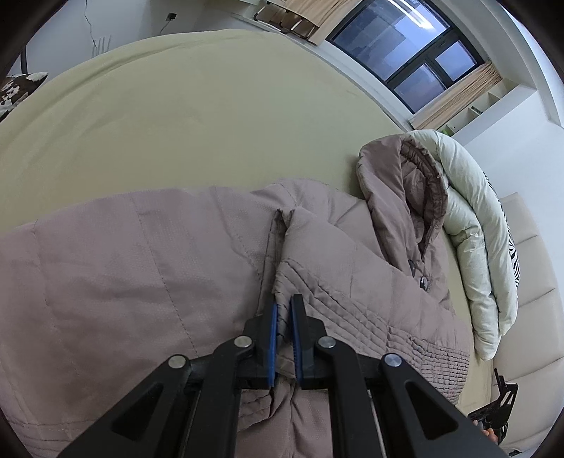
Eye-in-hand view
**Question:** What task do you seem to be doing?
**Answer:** I seem to be folding or arranging a garment on a flat surface.

**Question:** What distance is the spot at (338,310) from the camera at? Roughly is fine.
**Answer:** About 15 cm from the camera.

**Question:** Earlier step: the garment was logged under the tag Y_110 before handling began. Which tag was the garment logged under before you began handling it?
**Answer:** The garment was logged under the tag Y_110.

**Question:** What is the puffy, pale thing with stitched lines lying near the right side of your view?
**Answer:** A quilted, padded fabric item

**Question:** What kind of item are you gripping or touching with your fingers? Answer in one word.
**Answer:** Clothing

